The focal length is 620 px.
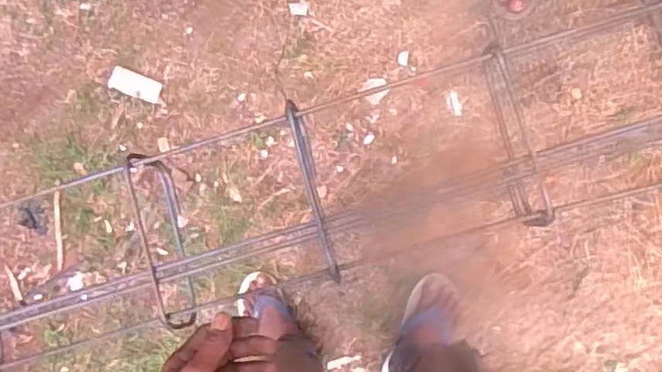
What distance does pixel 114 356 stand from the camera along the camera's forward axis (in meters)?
1.338

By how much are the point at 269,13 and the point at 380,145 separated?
1.222 feet

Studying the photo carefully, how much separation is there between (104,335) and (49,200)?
33.5 centimetres

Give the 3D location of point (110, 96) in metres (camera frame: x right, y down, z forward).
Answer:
(-0.498, -0.203, 1.377)

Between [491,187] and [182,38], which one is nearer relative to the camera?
[491,187]

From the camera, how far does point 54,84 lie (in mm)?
1391

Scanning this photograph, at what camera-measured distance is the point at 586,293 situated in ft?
4.027

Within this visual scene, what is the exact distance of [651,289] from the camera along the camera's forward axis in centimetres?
121.7

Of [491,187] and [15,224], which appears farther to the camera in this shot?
[15,224]

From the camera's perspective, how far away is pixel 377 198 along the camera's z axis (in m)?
1.308

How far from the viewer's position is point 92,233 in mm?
1384

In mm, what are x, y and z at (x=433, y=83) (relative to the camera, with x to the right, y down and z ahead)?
(213, -213, 1309)

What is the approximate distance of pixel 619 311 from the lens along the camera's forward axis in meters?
1.229

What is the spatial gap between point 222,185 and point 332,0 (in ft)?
1.526

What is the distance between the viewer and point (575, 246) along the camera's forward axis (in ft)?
4.010

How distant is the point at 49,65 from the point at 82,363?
0.684 meters

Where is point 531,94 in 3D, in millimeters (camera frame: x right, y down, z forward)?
(403, -183, 1273)

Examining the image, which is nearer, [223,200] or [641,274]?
[641,274]

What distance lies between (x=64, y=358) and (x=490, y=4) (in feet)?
3.929

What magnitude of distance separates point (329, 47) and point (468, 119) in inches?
13.11

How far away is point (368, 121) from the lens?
133.2 centimetres
